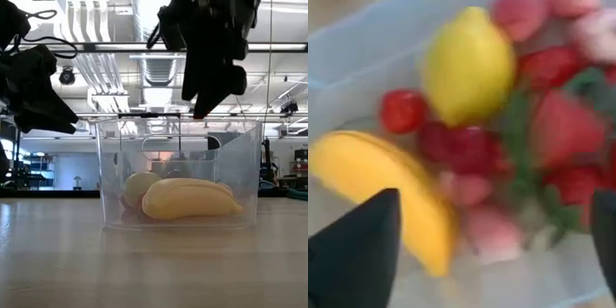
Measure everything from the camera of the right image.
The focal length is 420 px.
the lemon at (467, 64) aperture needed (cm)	4.7
